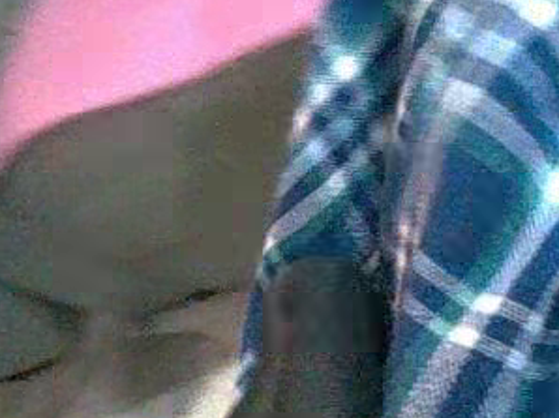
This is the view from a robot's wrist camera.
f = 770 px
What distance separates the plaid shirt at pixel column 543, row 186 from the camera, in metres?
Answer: 0.060 m.
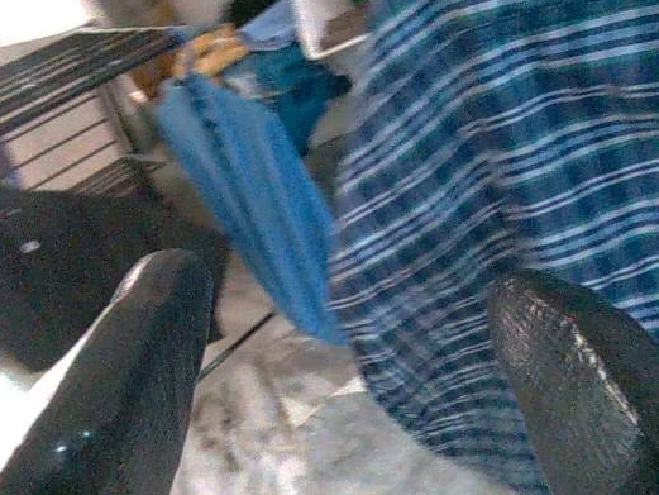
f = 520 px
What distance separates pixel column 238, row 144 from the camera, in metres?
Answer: 0.898 m.
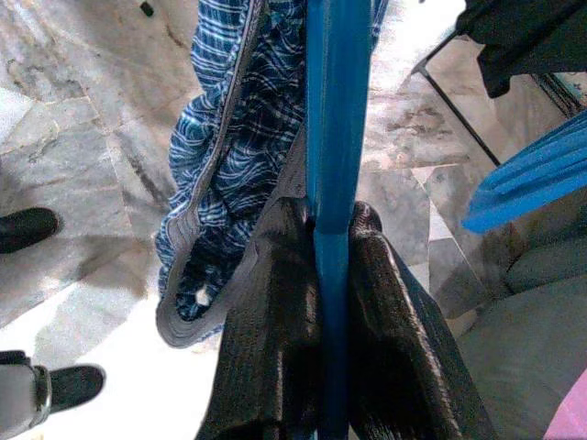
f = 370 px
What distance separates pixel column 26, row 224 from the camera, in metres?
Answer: 0.677 m.
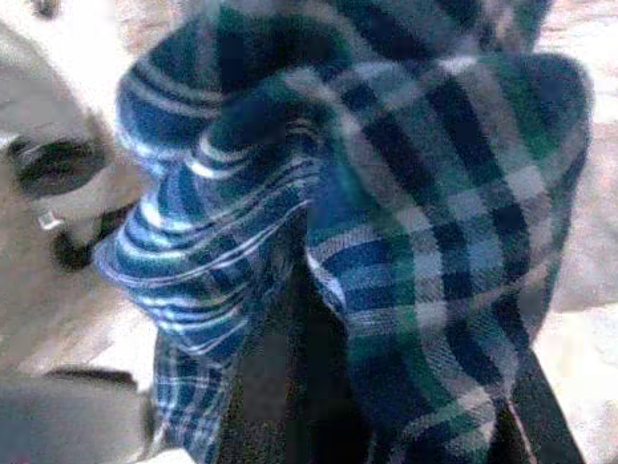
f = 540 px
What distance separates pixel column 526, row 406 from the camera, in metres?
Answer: 0.062 m.
